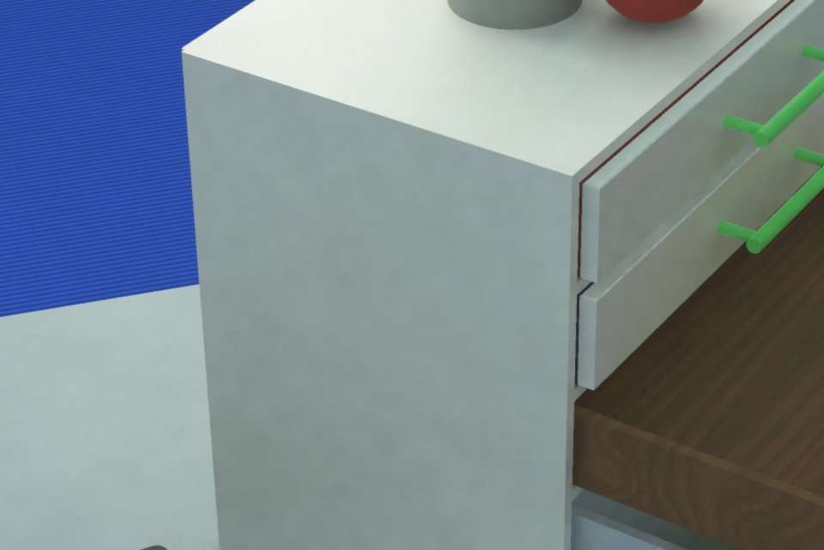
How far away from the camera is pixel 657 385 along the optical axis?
169.2cm

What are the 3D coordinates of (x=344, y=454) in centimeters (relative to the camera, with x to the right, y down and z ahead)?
(-4.6, 12.3, 169.6)

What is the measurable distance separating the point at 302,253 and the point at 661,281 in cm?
23.5

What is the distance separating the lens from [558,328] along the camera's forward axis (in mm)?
1526

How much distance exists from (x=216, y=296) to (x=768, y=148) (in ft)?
1.28

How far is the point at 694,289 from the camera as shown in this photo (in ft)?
5.39

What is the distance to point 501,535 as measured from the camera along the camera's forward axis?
1.65 m

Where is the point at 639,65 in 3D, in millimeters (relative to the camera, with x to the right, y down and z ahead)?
(145, -133, 1575)

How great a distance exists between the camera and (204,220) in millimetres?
1664

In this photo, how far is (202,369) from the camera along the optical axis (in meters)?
2.01

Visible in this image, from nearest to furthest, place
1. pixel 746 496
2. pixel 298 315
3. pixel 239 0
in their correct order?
pixel 746 496 < pixel 298 315 < pixel 239 0

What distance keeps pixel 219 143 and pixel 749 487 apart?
410mm

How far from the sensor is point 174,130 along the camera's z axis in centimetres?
380.7

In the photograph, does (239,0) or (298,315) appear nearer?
(298,315)

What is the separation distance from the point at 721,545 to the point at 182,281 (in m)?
1.86

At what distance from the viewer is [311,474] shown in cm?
172.7

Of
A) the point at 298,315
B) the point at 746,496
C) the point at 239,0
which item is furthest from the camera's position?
the point at 239,0

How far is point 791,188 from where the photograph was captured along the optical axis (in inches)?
68.48

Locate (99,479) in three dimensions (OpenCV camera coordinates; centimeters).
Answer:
(-24.0, 15.6, 189.6)

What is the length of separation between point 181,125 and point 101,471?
6.420ft

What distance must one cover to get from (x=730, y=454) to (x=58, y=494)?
544 millimetres

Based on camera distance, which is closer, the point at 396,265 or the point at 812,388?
the point at 396,265
